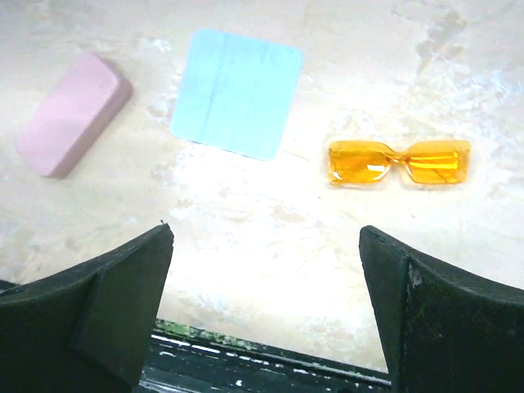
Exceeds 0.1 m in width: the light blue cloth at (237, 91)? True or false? True.
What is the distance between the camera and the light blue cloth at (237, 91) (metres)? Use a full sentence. The light blue cloth at (237, 91) sits 0.388 m from the camera.
